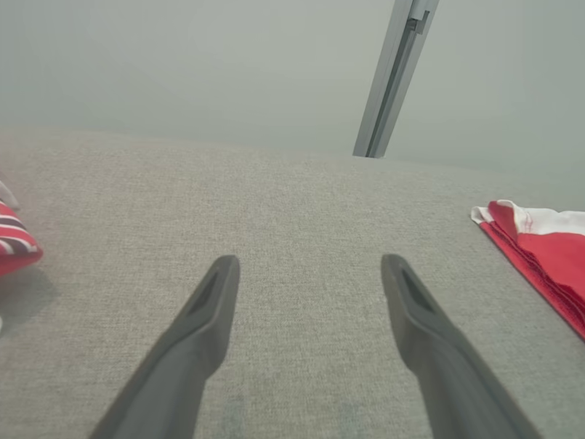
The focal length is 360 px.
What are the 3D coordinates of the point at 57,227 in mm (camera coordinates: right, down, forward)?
(-134, 5, 211)

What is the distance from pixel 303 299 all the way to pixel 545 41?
0.69 meters

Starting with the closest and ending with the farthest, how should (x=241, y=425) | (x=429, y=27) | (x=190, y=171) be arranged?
(x=241, y=425) < (x=190, y=171) < (x=429, y=27)

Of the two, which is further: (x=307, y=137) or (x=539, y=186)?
(x=307, y=137)

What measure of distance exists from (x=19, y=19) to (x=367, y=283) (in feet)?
1.97

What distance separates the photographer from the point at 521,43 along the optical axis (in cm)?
59.9

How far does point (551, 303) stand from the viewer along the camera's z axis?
0.701 ft

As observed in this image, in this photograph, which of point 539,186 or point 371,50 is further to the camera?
point 371,50

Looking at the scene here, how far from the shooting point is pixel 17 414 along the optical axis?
12.8 cm

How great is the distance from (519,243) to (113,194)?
285mm

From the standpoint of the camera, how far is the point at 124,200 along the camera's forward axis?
243 mm

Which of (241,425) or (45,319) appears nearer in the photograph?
(241,425)

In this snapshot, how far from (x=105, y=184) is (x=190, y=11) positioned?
38.4cm

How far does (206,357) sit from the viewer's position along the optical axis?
79mm

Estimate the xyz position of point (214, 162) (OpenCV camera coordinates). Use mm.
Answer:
(-67, -49, 320)

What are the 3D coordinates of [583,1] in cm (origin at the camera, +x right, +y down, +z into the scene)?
(48.6, -36.8, 56.3)

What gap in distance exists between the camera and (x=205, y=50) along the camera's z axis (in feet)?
1.84

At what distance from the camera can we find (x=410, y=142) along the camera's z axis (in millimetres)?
697

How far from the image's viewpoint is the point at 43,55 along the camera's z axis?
537 mm

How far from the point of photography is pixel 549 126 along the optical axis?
2.255 feet

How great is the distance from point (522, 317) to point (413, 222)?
0.10 meters

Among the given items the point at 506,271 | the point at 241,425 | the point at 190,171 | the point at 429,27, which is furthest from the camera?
the point at 429,27

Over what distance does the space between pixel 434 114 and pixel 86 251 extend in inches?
25.15
